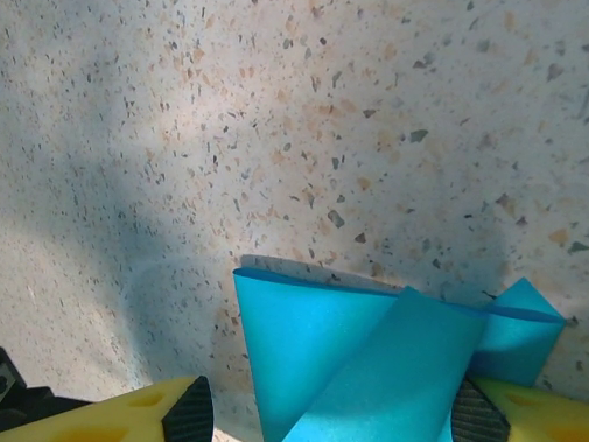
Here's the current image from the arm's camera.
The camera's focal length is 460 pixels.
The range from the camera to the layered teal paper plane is 10cm.
